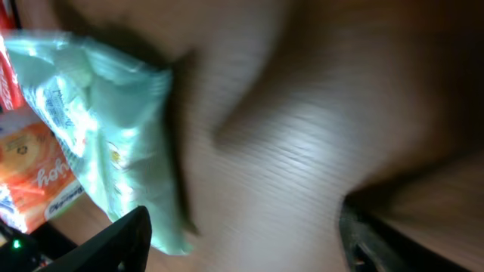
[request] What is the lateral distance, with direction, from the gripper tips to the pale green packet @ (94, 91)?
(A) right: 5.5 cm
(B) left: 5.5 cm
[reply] B
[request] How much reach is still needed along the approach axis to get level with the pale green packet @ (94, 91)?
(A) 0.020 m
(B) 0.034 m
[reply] A
